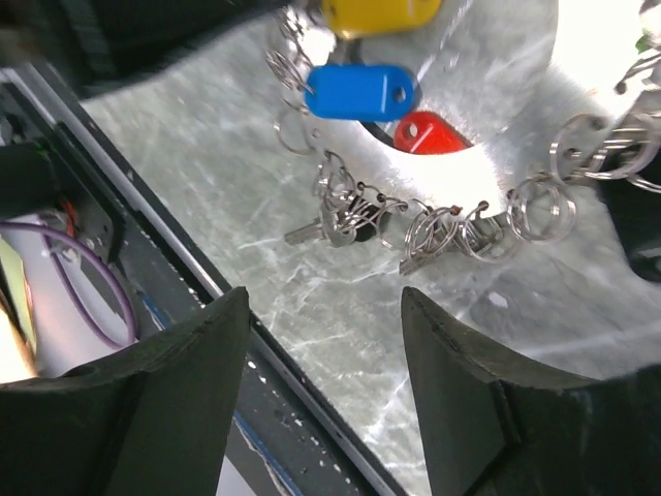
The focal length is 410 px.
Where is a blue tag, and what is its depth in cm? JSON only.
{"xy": [368, 93], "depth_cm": 16.5}
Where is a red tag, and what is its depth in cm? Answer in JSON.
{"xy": [423, 133], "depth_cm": 16.6}
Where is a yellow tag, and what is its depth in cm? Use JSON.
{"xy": [352, 20], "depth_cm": 15.9}
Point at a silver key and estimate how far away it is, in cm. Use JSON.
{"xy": [313, 231], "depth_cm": 21.9}
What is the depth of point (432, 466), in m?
0.10
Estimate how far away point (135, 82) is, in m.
0.11
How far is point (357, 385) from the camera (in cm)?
23.6
